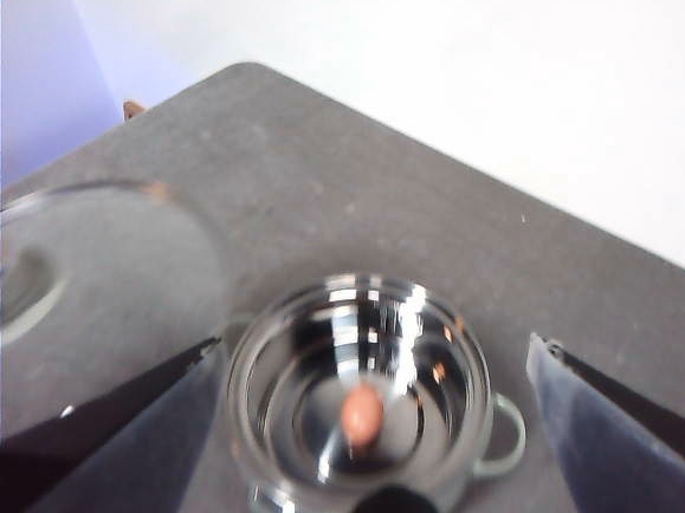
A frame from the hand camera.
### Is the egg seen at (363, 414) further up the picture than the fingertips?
no

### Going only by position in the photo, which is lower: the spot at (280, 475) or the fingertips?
the spot at (280, 475)

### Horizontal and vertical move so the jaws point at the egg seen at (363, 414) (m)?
left: 0.022m, then down: 0.255m

